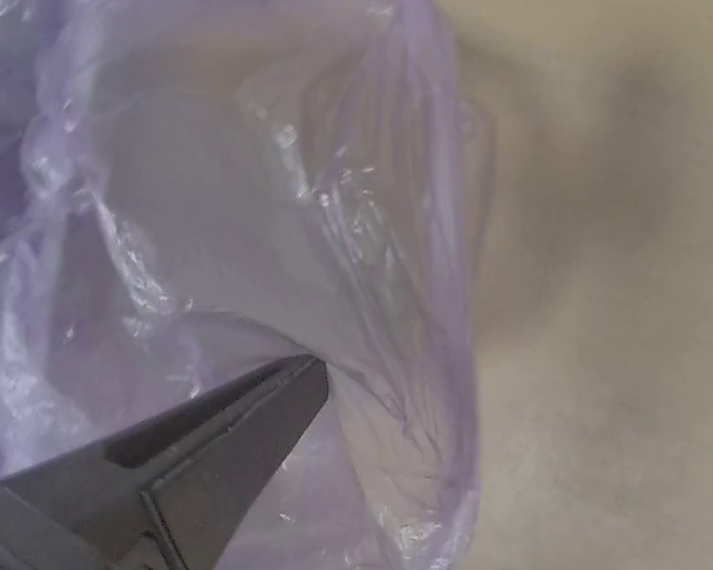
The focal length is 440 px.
- pixel [695, 437] depth estimate (inches): 8.5
- distance camera to pixel [595, 418] (inches): 9.7
- line length pixel [615, 477] to pixel [560, 466] (inches): 1.3
